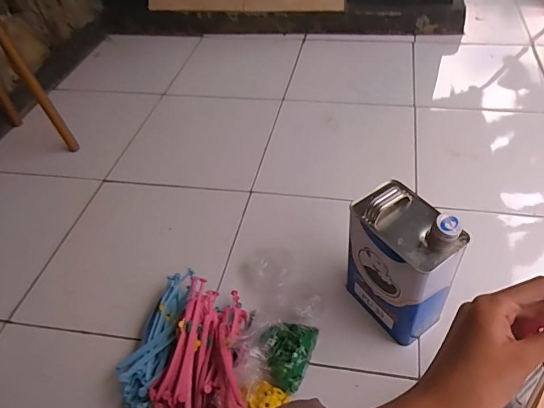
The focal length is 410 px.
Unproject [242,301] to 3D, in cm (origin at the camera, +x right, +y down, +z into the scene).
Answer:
(-5.4, 18.7, 80.2)

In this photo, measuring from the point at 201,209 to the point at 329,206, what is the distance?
0.968 ft

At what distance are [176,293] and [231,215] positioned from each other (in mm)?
258

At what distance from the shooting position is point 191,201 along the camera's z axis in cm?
98.4

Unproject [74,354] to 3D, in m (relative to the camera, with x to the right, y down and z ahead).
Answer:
(-0.353, 0.271, 0.779)

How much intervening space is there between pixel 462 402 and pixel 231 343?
1.616 feet

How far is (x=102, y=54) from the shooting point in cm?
152.1

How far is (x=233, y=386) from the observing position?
0.629 m

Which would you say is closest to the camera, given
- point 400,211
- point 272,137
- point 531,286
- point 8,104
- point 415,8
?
point 531,286

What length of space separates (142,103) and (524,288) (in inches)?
47.15

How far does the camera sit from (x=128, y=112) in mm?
1243

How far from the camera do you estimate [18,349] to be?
0.793 meters

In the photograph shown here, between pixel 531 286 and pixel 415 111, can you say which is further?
pixel 415 111

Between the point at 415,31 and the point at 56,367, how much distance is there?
4.546ft

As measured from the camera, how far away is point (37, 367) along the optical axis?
0.766 meters

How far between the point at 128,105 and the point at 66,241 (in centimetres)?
48.4

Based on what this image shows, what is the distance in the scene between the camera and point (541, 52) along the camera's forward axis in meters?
1.421

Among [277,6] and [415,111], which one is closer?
[415,111]

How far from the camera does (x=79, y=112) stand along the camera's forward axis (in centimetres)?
125.4

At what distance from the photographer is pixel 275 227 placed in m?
0.933

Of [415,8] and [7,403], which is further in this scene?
[415,8]

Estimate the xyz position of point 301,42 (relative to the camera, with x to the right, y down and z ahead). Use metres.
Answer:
(0.104, -0.566, 1.445)

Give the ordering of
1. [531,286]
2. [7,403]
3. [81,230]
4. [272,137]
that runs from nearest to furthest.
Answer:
[531,286] → [7,403] → [81,230] → [272,137]
